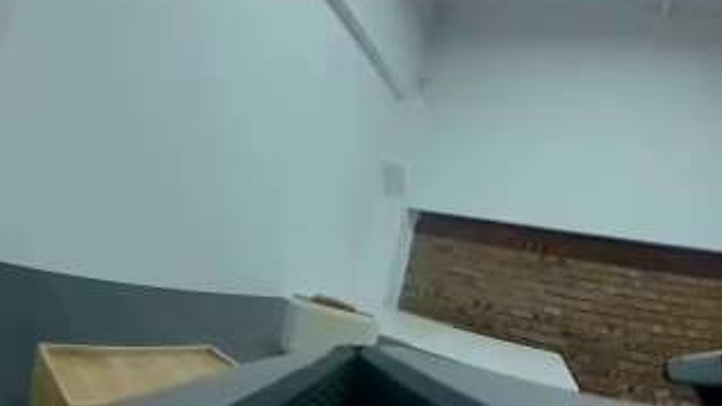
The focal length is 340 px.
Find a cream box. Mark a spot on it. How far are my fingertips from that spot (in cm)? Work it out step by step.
Where the fingertips would meet: at (379, 344), depth: about 11.0 cm
Cream box: at (329, 320), depth: about 67.4 cm
Forward = object depth - fingertip depth = 67.4 - 11.0 = 56.4 cm
Right of the fingertips: about -6.2 cm
Down from the fingertips: about 22.2 cm
Straight-line distance = sqrt(forward^2 + right^2 + down^2) = sqrt(56.4^2 + (-6.2)^2 + 22.2^2) = 60.9 cm
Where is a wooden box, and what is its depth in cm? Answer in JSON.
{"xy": [124, 377], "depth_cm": 25.8}
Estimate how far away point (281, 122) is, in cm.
123.1
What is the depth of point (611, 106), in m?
1.613
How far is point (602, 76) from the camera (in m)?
1.674
